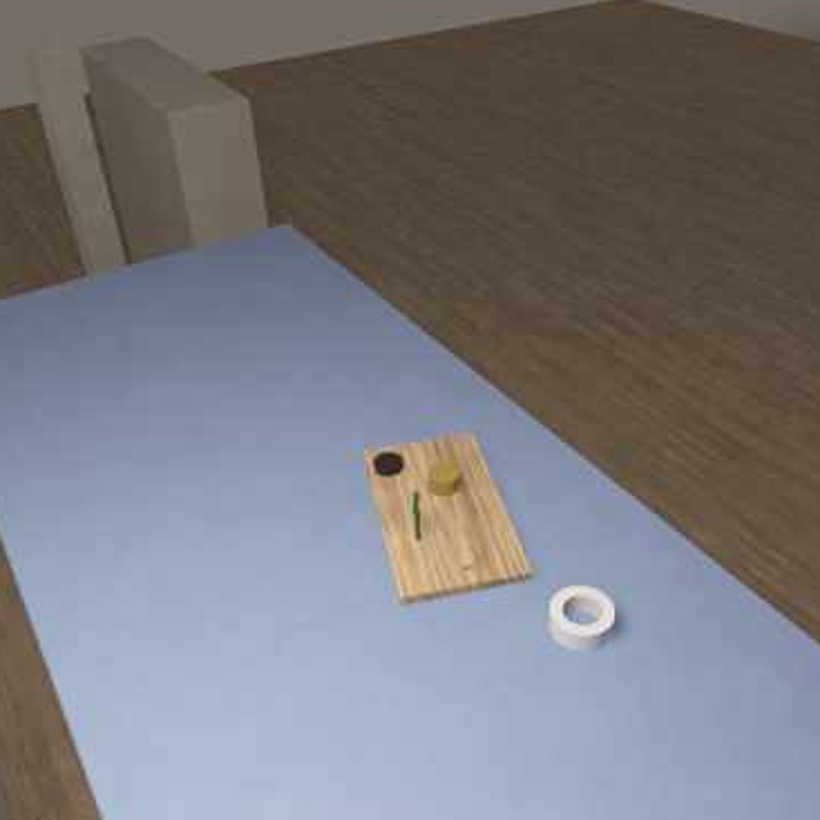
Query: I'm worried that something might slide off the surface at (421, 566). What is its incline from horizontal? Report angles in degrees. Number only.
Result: 0
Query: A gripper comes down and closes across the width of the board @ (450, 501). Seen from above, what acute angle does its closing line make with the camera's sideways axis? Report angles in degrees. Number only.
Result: 10
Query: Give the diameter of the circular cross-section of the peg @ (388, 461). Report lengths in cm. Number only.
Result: 3
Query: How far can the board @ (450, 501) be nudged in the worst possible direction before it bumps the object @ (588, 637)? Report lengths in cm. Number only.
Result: 4
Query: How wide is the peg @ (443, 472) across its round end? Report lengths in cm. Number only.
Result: 3
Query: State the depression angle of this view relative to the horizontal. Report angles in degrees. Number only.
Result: 36
